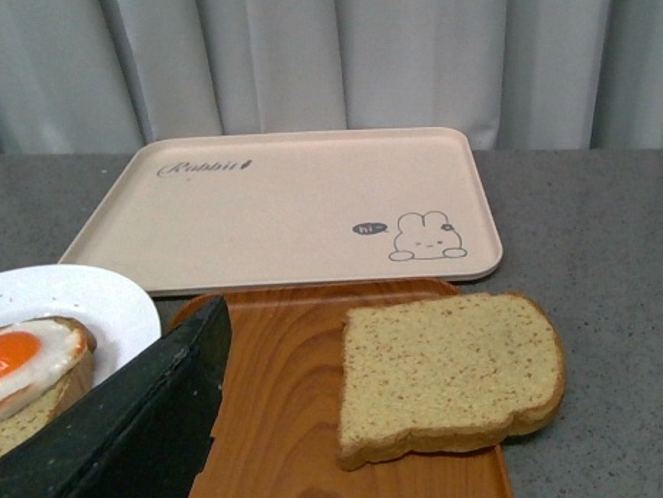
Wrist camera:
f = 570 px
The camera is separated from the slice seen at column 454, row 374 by 0.35 m.
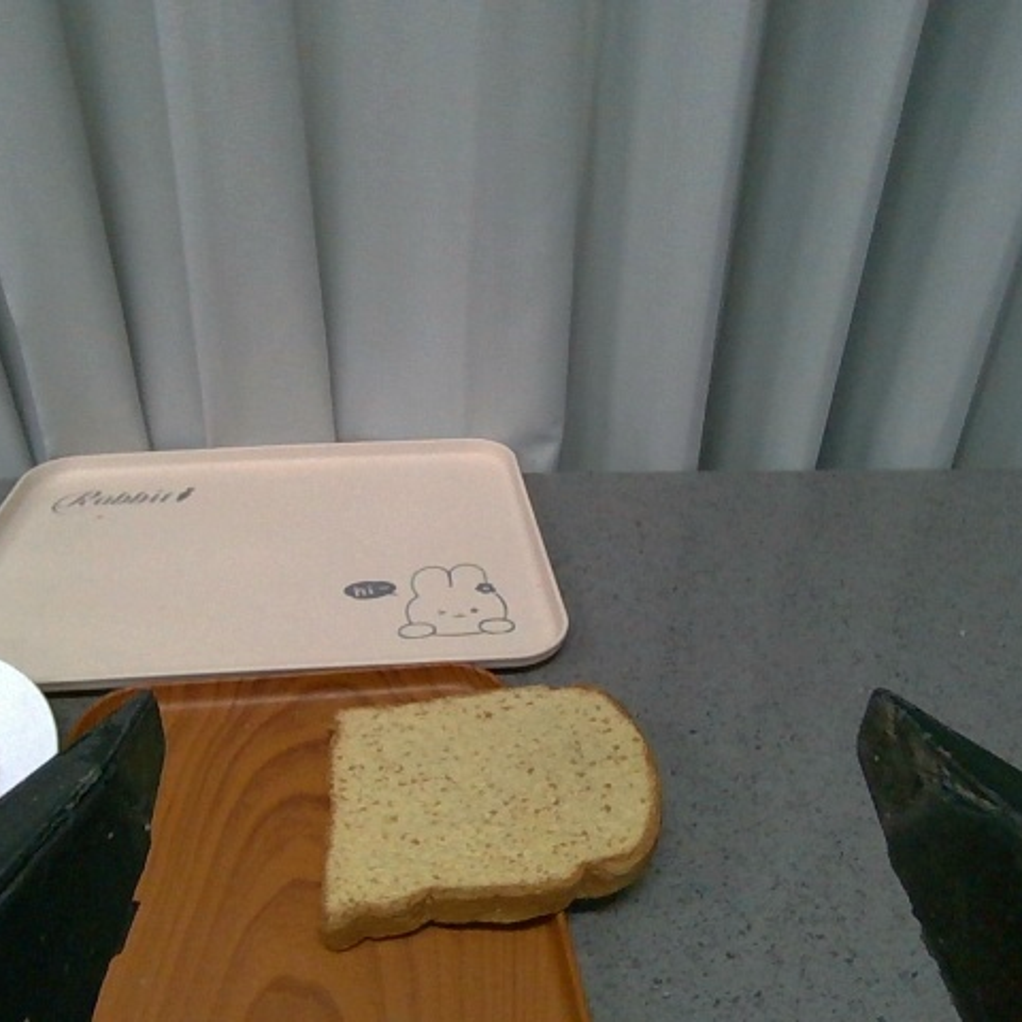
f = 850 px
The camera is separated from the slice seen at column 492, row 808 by 0.35 m.
